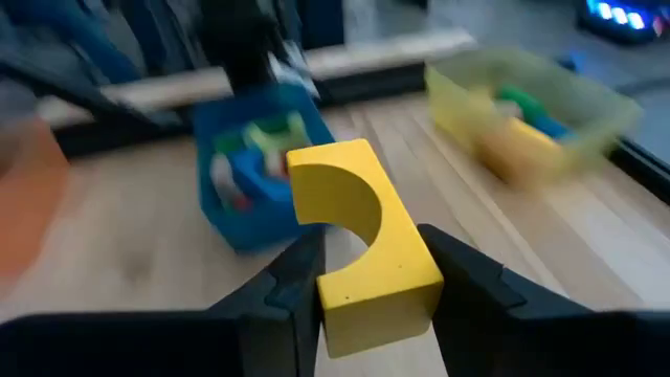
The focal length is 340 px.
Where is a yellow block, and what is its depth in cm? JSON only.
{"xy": [380, 294], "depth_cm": 7.8}
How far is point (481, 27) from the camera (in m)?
2.713
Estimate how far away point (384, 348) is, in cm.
24.5
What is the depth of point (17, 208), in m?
0.308
